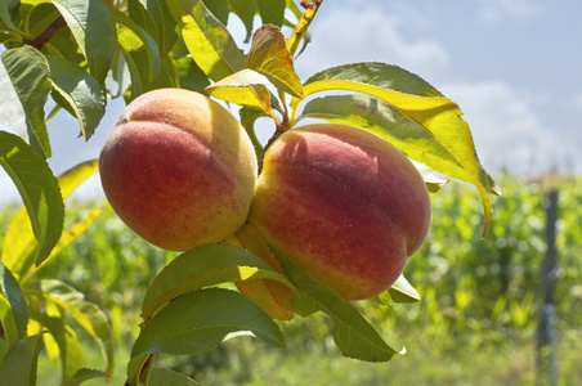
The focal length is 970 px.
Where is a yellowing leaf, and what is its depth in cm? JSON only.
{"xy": [421, 115], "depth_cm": 37.2}
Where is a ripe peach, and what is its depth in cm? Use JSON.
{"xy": [341, 206], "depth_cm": 36.0}
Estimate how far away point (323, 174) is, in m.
0.367
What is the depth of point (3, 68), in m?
0.352
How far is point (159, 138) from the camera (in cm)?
35.6
